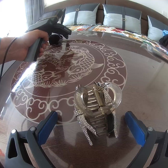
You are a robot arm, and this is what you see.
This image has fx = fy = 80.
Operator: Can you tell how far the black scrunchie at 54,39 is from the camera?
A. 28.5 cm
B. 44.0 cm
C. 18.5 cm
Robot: A
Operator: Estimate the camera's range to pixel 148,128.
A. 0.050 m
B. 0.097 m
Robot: A
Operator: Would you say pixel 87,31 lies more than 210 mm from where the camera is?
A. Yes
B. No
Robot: A
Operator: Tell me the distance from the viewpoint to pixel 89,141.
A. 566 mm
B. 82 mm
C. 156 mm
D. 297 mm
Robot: B
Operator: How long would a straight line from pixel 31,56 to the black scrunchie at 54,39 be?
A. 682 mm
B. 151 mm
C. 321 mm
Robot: B
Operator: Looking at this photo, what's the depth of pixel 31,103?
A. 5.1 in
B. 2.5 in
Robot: A
